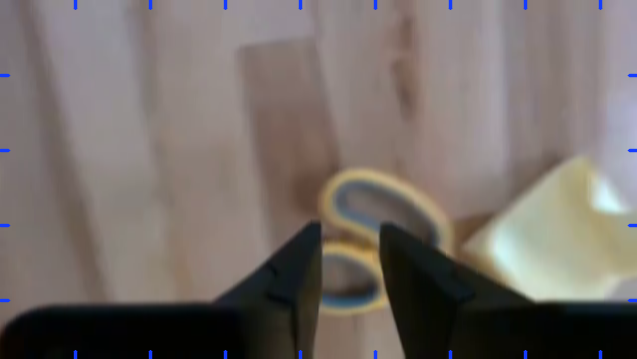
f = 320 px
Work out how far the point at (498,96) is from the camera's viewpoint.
Looks like 16.0 cm.

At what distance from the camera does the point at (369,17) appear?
It's about 15.3 cm away.

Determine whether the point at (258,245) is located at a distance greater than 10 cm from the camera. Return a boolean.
True

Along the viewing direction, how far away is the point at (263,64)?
That's 15.4 cm.

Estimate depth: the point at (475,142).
Depth: 16.4 cm.

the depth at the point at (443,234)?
The camera is 17.0 cm from the point at (443,234).

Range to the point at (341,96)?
15.8 cm.

